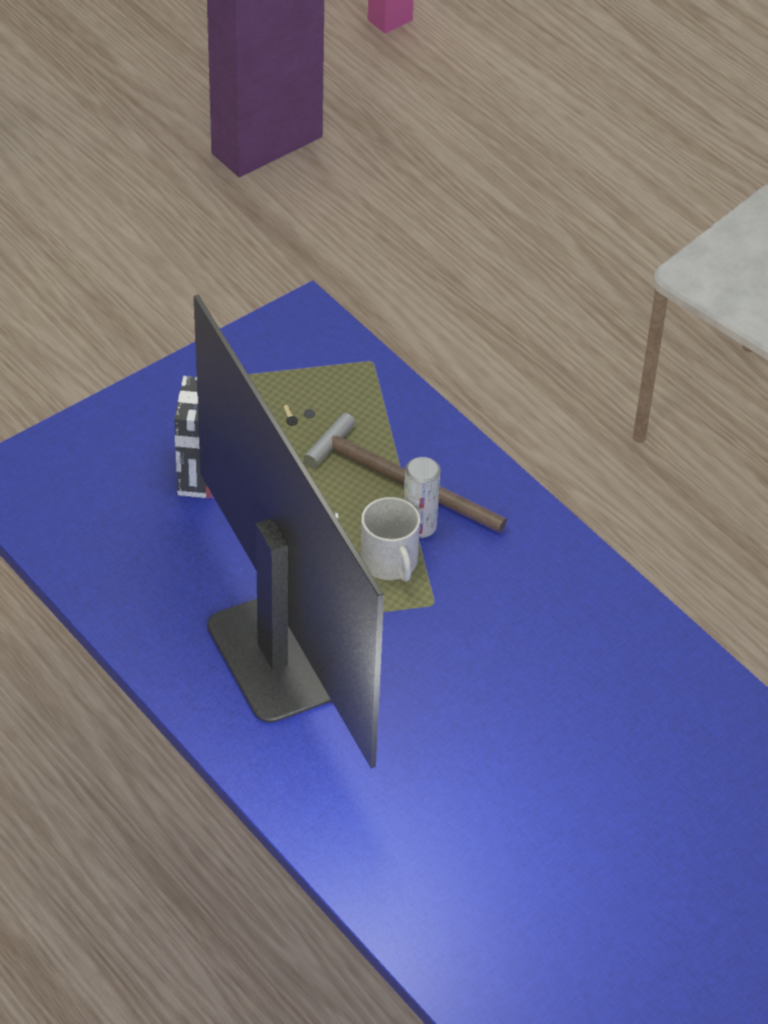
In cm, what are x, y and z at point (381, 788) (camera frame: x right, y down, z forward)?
(-0.4, 39.2, 349.9)

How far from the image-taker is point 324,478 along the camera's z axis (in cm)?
388.9

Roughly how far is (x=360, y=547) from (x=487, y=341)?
165.7 cm

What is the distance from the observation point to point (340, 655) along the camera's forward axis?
11.035 feet

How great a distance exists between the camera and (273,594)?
3490mm

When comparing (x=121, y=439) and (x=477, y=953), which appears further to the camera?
(x=121, y=439)

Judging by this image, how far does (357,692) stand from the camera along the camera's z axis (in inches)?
131.65

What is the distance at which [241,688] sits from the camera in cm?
359.8

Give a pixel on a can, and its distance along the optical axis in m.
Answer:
(423, 492), 3.729 m

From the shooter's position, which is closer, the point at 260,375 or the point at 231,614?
the point at 231,614

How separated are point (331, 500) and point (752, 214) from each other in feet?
4.962

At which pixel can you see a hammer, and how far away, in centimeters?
[392, 471], 387.2 centimeters

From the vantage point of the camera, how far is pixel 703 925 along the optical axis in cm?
336.3

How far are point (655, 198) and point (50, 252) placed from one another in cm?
139.3

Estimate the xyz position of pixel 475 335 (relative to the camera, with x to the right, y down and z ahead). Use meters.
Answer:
(0.200, -0.385, 5.387)

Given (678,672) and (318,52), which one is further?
(318,52)

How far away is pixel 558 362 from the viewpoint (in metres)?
5.339

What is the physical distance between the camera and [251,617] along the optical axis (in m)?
3.685

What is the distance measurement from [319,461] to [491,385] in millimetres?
1446
